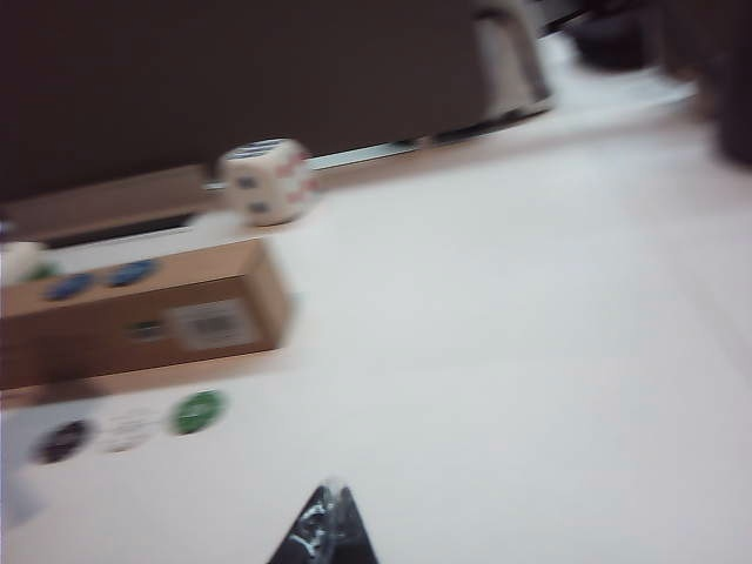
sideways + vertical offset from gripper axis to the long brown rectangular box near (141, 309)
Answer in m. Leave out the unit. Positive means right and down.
[-0.179, 0.149]

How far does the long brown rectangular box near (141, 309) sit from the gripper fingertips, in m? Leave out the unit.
0.354

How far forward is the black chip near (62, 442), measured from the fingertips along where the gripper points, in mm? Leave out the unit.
196

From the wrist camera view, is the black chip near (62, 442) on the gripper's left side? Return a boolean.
True

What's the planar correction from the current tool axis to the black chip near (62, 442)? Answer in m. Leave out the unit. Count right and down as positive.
[-0.221, 0.214]

